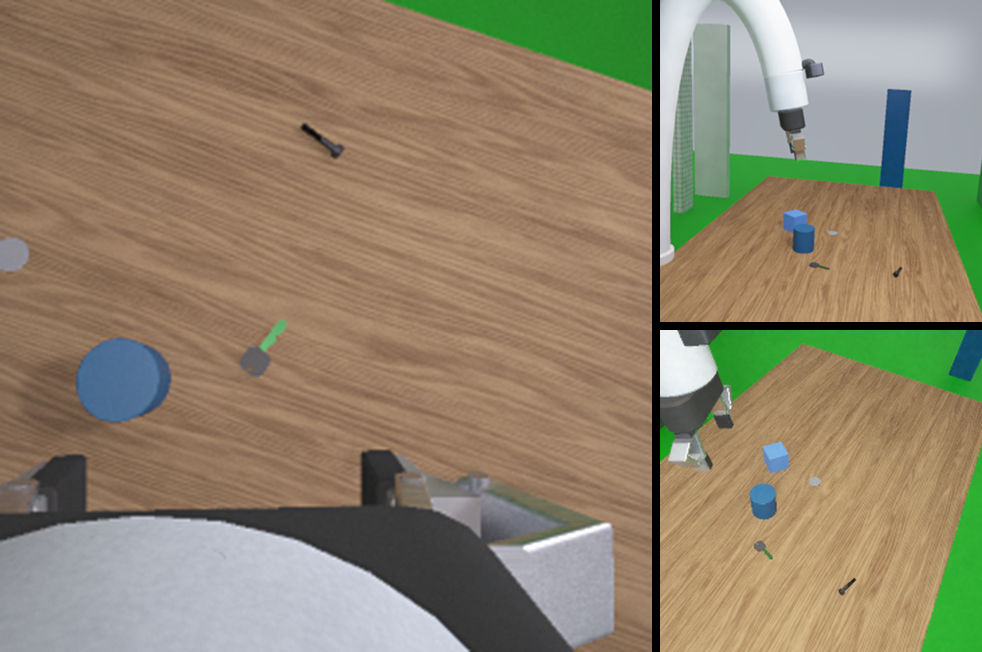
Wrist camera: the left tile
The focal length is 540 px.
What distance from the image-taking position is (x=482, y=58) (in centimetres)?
42.4

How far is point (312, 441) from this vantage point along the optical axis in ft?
1.23

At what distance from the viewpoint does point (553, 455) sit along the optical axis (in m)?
0.40

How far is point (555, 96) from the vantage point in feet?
1.41

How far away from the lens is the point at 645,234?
0.43 m

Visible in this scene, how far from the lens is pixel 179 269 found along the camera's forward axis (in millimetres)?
372

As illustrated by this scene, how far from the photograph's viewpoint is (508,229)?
0.41 metres
